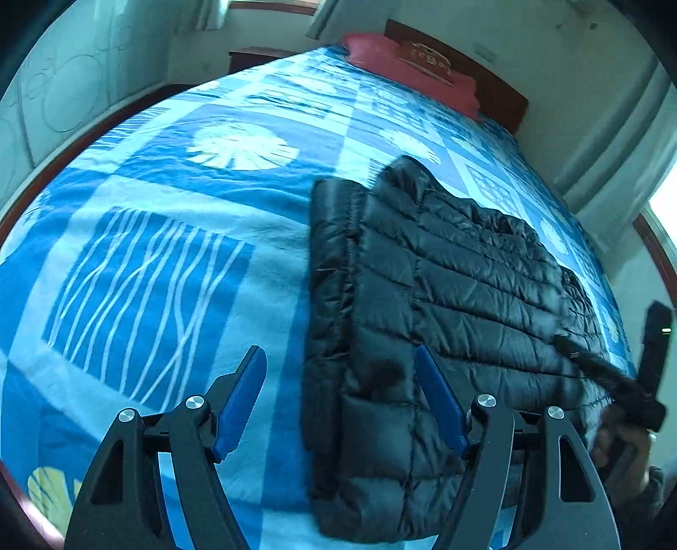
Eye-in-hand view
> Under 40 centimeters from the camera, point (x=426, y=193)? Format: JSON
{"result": true}
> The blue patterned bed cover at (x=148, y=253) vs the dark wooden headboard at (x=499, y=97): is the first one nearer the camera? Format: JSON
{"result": true}
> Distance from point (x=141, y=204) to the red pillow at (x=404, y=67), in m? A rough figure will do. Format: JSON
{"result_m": 1.37}
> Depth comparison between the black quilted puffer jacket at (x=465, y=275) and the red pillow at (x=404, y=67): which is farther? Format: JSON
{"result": "red pillow"}
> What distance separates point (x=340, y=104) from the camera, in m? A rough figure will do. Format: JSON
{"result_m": 0.46}
